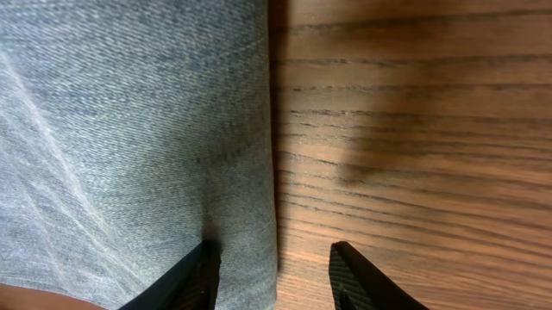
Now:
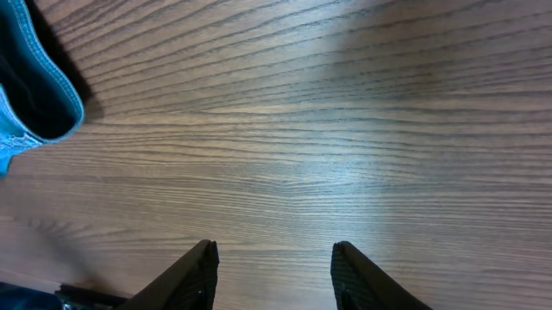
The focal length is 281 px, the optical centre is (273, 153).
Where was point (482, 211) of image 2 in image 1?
out of view
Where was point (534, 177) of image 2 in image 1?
out of view
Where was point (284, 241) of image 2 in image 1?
out of view
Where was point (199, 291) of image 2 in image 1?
on the gripper
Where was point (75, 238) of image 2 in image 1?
out of view
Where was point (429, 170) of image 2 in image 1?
out of view
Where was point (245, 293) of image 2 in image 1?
out of view
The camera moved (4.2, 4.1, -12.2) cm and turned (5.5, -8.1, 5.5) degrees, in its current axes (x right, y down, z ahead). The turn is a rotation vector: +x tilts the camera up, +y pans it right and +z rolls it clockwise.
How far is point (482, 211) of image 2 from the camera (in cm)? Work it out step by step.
In image 1: out of view, so can't triangulate
Depth by eye ≈ 21.0 cm
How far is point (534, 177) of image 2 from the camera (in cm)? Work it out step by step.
In image 1: out of view, so can't triangulate
Depth by eye ≈ 18.6 cm
